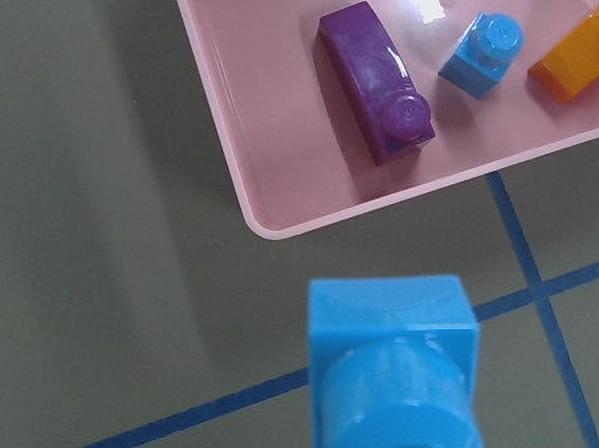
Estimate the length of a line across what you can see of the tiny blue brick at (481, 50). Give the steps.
True size ≈ 3.2 cm
Edges: (461, 37), (507, 67)
Size in pixels = sqrt((507 - 461)^2 + (67 - 37)^2) = 55 px
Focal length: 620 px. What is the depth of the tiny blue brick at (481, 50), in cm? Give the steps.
Distance from the camera = focal length * true size / size in pixels = 620 * 3.2 / 55 = 36.1 cm
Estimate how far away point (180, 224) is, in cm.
37.2
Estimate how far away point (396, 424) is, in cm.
11.7
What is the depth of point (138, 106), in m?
0.378
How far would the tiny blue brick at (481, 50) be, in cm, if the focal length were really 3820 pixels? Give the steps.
Distance from the camera = focal length * true size / size in pixels = 3820 * 3.2 / 55 = 222.3 cm
